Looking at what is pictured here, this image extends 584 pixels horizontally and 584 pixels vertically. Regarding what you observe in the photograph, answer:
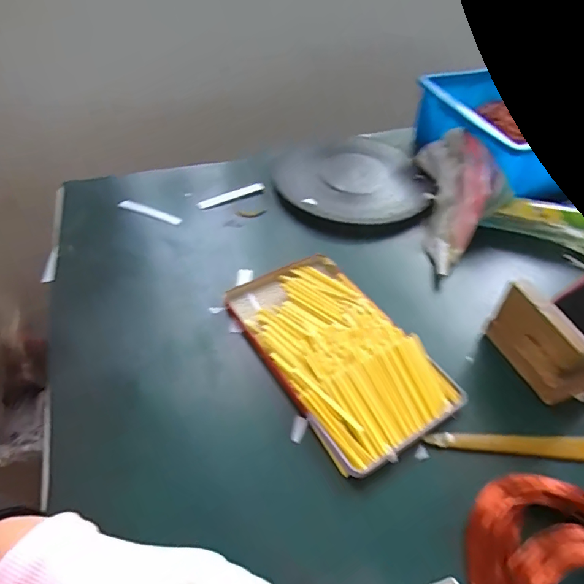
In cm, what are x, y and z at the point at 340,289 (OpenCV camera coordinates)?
(4.7, -0.2, 43.0)

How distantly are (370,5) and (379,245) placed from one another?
25.67 inches

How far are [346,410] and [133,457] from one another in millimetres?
163

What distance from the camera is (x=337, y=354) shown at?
37.5 centimetres

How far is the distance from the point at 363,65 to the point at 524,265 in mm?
701

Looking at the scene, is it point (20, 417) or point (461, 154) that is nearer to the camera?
point (461, 154)

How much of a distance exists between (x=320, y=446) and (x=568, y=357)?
0.656ft

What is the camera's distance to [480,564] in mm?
279

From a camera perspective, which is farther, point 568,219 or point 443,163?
point 443,163

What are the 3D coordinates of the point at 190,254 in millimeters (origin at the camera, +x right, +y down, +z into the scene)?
(-105, -39, 464)

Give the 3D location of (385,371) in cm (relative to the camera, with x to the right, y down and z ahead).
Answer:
(7.5, 6.4, 35.9)

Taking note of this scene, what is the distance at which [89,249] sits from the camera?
47.5 centimetres

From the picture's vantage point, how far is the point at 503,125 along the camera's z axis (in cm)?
59.2

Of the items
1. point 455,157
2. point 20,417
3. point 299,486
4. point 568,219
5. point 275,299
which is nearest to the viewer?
point 299,486

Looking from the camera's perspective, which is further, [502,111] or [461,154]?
[502,111]

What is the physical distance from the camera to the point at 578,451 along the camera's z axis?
33.0 centimetres

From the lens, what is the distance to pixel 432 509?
0.306m

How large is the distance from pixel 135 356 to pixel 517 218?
424mm

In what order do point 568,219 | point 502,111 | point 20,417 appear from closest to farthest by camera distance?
point 568,219
point 502,111
point 20,417

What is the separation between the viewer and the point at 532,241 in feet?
1.657

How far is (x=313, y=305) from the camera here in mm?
412

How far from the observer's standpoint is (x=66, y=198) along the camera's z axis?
20.86 inches

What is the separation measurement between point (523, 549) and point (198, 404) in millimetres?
242
